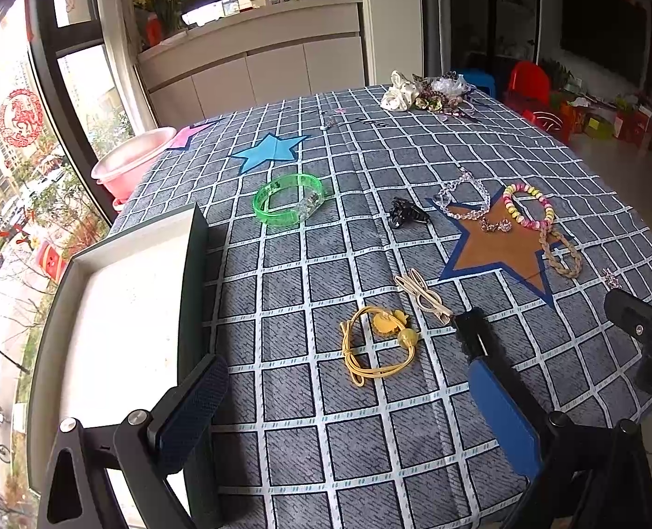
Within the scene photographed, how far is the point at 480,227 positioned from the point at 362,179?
0.139 meters

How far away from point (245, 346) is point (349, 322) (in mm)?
79

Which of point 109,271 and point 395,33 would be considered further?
point 395,33

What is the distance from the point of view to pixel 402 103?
44.4cm

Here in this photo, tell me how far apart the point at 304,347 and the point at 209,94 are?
1.487 metres

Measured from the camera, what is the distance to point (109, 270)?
0.915 ft

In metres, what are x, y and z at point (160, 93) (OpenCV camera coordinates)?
(-0.866, -0.880, 1.098)

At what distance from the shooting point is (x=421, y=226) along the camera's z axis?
251 millimetres

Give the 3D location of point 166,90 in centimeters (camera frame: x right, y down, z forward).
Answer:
(-83.2, -89.1, 110.1)

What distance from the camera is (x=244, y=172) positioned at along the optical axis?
371mm

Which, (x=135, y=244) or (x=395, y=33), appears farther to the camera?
(x=395, y=33)

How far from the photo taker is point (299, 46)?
1.095m

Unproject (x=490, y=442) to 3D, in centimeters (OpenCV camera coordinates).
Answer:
(9.7, 10.7, 12.6)

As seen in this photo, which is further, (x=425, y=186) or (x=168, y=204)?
(x=168, y=204)

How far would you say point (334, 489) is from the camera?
0.127 meters

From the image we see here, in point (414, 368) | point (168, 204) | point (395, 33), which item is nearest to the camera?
point (414, 368)

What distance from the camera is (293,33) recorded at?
1039 mm

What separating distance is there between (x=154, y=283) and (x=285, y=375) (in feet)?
0.557

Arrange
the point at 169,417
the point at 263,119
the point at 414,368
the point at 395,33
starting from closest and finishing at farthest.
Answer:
1. the point at 169,417
2. the point at 414,368
3. the point at 263,119
4. the point at 395,33

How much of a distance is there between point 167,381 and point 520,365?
0.836ft

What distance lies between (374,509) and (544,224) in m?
0.285

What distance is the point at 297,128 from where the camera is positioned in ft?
1.471

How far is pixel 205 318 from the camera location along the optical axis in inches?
8.64
